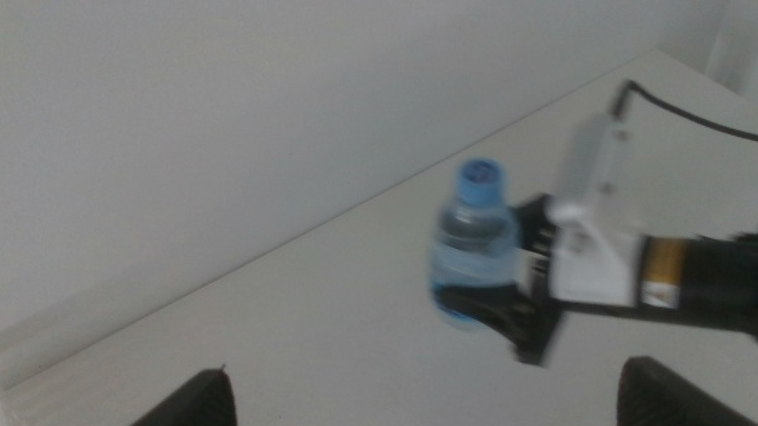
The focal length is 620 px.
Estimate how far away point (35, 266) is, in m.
0.53
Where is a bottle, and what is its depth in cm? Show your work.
Location: (475, 248)
Endpoints: (475, 159), (475, 285)
Size in the image = 285 - 159 = 126 px
Real size ≈ 8.6 cm
Distance from the camera = focal length · real size / size in the image = 620 · 8.6 / 126 = 42.3 cm
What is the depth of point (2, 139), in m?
0.45
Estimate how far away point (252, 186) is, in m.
0.61
